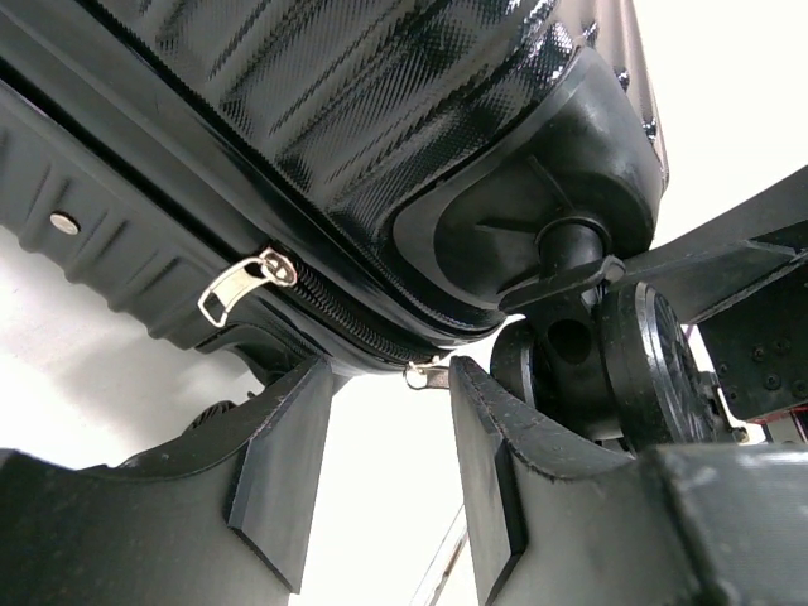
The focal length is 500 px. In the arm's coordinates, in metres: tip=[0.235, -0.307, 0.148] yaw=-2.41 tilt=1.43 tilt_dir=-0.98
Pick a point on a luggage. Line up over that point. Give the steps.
Luggage: pixel (341, 173)
Going straight down, the gripper lands at: (189, 443)
Gap right in the picture ≈ -0.033 m (measured in the arm's xy plane; from this camera angle, the point appears right of the landing spot)
Gap up in the picture ≈ 0.043 m
Picture right, in the arm's axes = (cos(yaw), sin(yaw)) = (cos(-2.41), sin(-2.41)) = (-0.744, -0.668)
Picture up, in the arm's axes = (-sin(yaw), cos(yaw)) = (0.668, -0.744)
Move = gap right × picture right + gap up × picture up = -0.033 × (-0.744, -0.668) + 0.043 × (0.668, -0.744) = (0.053, -0.010) m
Target = tip + move = (0.235, -0.307) + (0.053, -0.010) = (0.288, -0.317) m
Distance to move = √(0.053² + (-0.010)²) = 0.054 m
Already lined up (within 0.02 m)? 0.054 ≥ 0.02, so no
